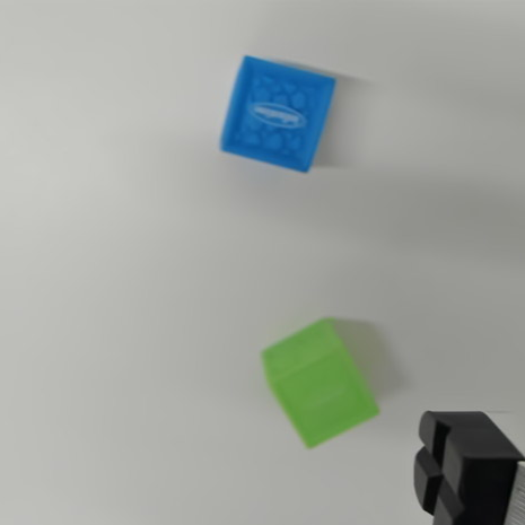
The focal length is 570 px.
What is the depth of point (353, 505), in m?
0.441
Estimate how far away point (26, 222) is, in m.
0.397
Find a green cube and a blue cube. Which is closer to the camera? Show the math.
Green cube: at (315, 381), depth ≈ 36.4 cm
Blue cube: at (280, 102), depth ≈ 32.7 cm
Compare the depths: 32.7 < 36.4
Answer: blue cube
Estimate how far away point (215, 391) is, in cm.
42.3
